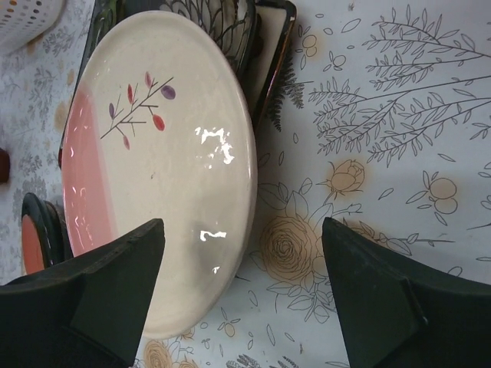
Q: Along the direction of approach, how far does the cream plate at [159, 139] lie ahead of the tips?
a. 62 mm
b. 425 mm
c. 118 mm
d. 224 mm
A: a.
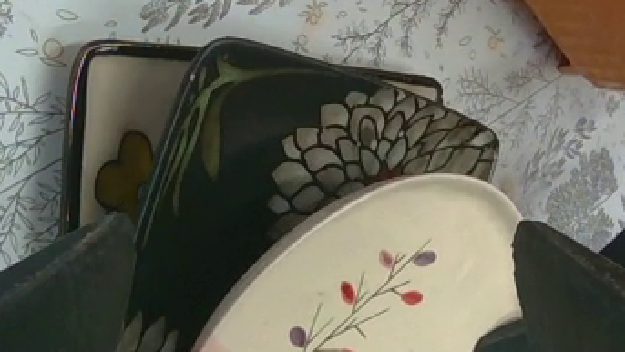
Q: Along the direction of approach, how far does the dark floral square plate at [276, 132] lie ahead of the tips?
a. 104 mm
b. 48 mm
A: a.
